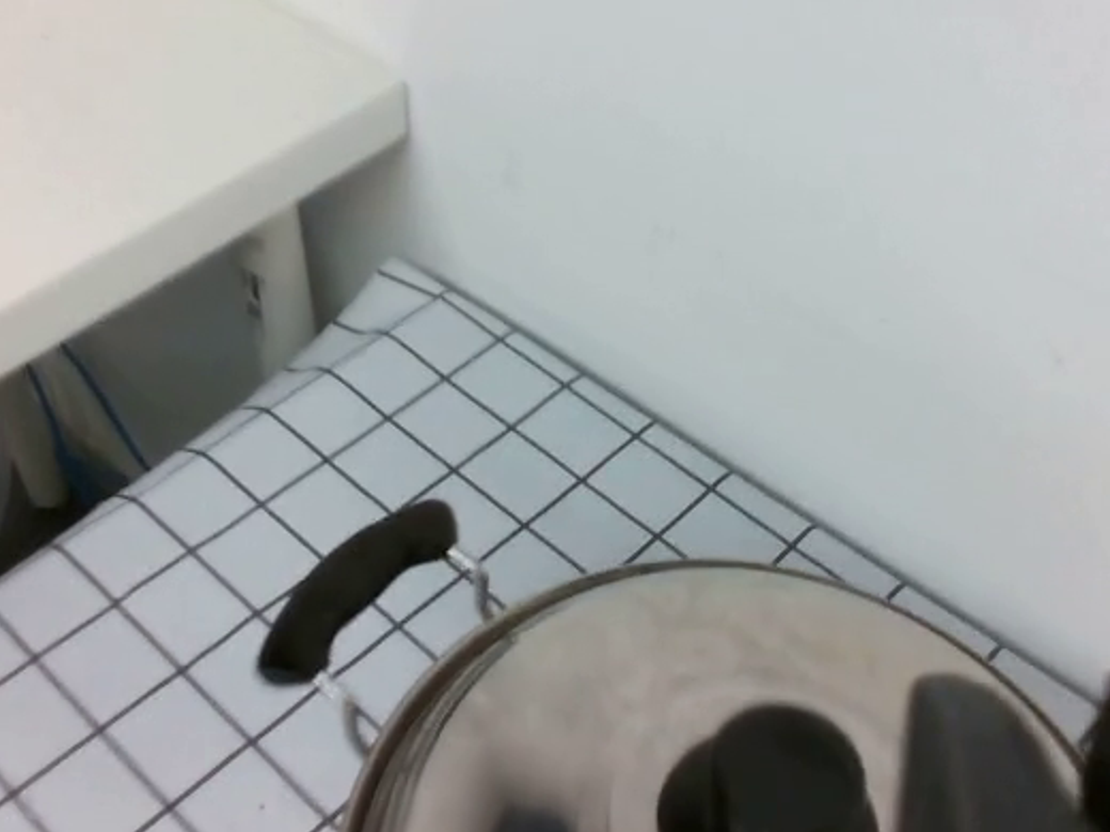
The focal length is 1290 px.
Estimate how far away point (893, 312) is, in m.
0.551
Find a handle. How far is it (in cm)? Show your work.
Pixel: (413, 536)
Endpoints: (262, 672), (440, 504)
Apparent size = √((440 − 262)² + (672 − 504)²) = 245 px
True size ≈ 8.1 cm
Depth = focal length × true size ÷ apparent size = 1290 × 8.1 ÷ 245 = 42.6 cm
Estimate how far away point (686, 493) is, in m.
0.651
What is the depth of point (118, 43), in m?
0.767
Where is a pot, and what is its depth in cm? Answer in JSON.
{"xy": [615, 754], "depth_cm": 36.0}
